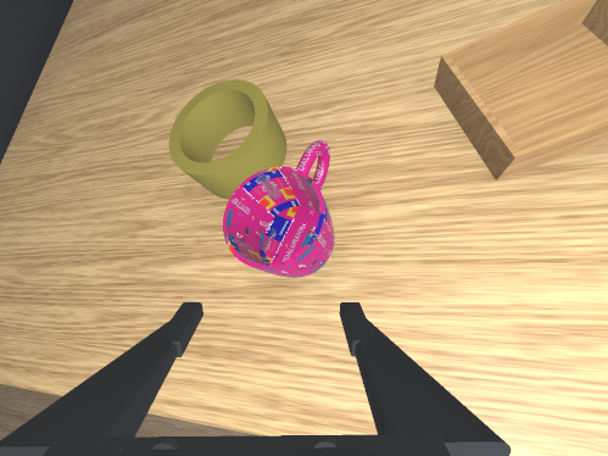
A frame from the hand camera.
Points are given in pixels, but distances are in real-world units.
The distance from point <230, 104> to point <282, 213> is 122 mm.
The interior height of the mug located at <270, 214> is 56 mm.
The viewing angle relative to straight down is 25°.
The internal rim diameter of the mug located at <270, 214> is 66 mm.
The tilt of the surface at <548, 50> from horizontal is 0°.
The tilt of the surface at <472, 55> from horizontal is 90°.
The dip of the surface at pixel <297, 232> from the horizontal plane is 0°.
